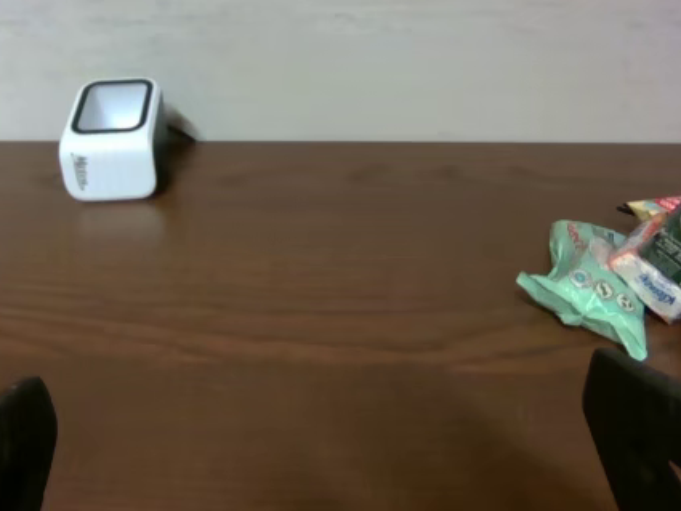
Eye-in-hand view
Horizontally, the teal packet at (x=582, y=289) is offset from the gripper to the right.
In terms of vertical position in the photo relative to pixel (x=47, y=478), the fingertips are further up.
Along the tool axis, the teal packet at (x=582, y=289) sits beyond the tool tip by 8.4 inches.
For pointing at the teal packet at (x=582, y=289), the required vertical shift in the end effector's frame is down.
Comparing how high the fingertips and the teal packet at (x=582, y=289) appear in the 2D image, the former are lower.
